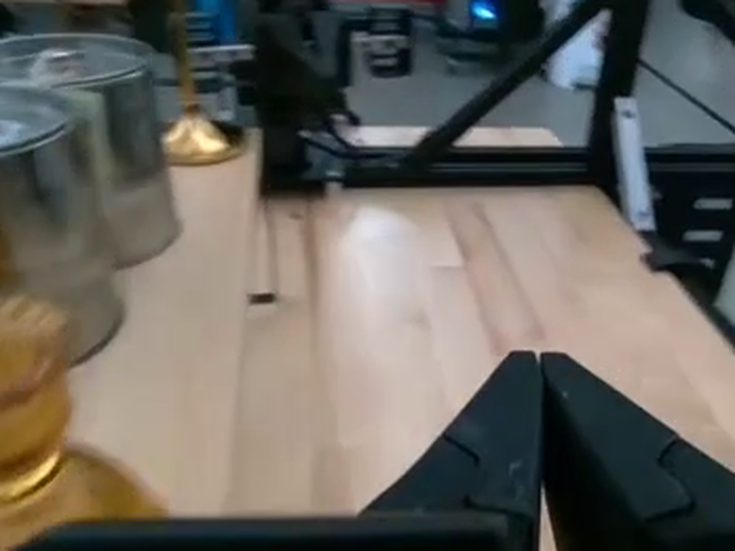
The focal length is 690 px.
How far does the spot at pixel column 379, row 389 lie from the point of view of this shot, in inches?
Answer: Looks like 19.3 inches.
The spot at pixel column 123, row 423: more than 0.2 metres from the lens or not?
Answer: yes
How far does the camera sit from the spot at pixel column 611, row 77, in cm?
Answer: Approximately 71.7 centimetres.
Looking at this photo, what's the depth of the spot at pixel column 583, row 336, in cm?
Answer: 53.7 centimetres, roughly.
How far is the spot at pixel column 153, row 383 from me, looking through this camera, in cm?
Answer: 27.7 centimetres from the camera.
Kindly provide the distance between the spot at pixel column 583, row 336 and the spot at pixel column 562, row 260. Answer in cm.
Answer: I'd say 12.2 centimetres.
